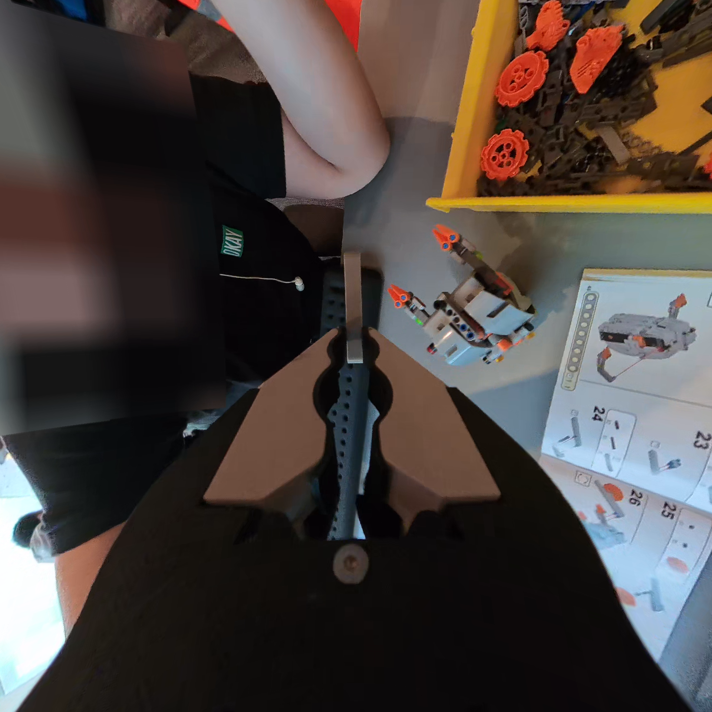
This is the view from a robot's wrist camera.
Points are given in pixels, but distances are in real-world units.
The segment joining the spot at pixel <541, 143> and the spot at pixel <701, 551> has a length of 36 cm.
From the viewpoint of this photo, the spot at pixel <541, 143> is 26 cm away.
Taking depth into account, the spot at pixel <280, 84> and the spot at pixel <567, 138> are 25 cm apart.
